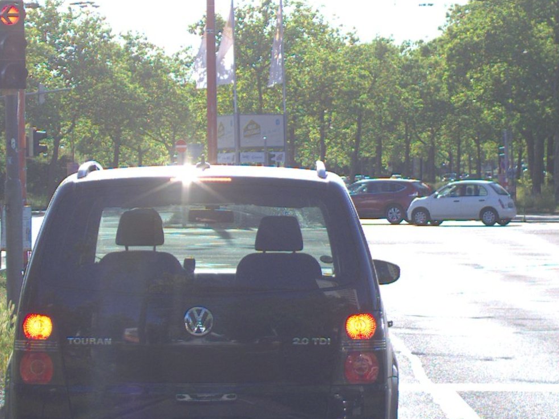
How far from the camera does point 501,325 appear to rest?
22.2m

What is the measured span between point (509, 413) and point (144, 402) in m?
5.82

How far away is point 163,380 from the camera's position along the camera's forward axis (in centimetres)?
799

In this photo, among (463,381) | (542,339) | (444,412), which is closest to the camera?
(444,412)

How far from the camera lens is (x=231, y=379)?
7991 mm

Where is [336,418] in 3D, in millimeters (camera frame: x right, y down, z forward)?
(232, 850, 7994)

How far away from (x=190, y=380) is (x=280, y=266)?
1035 millimetres

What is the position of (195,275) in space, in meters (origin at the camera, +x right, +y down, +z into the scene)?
(-0.43, 0.33, 9.87)

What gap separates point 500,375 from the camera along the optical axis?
52.9 feet

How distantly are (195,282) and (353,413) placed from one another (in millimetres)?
2066

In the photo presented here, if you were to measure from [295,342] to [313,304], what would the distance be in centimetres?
19

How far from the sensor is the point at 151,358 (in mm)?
7674

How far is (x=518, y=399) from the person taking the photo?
14.3 metres

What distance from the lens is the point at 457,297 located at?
94.5 feet

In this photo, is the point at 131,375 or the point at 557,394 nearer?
the point at 131,375

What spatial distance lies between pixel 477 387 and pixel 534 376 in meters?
1.09

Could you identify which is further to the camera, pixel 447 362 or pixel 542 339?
pixel 542 339

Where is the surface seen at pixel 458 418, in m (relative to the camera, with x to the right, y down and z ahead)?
(1.20, 1.38, 13.00)

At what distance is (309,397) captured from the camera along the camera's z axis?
26.1 ft

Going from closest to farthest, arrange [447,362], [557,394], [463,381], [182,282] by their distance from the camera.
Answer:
[182,282] → [557,394] → [463,381] → [447,362]

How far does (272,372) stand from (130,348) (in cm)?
59

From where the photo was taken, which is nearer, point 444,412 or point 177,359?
point 177,359

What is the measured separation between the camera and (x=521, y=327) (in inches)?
876
